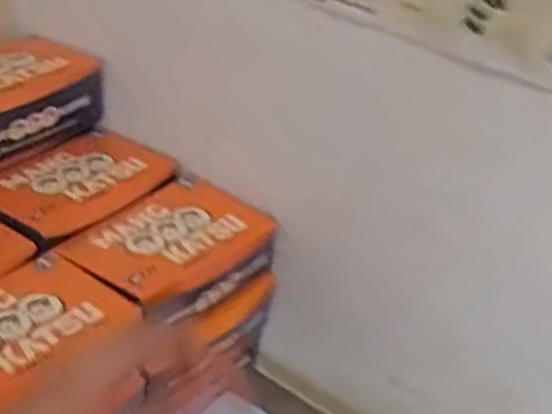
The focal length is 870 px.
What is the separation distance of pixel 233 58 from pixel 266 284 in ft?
0.707

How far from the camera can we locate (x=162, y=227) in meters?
0.742

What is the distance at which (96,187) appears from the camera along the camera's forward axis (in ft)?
2.553

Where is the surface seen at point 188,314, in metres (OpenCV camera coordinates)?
(-0.071, 0.087, 0.698)

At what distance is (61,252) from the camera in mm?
704

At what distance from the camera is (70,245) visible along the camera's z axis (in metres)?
0.714

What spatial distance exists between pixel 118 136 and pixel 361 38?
0.830 ft

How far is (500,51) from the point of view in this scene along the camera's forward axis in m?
0.611

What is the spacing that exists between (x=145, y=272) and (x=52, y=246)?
95 millimetres

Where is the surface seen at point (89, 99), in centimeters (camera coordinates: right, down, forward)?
(-18.1, -10.4, 83.9)

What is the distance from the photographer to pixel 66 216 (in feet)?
2.483

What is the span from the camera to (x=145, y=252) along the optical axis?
715 millimetres

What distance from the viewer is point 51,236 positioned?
736mm

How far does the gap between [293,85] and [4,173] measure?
275 mm

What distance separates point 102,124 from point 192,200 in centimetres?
13.2

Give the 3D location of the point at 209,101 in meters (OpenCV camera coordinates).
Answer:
(-0.065, -0.100, 0.841)

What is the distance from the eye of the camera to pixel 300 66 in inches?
31.87

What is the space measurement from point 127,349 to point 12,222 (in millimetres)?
195
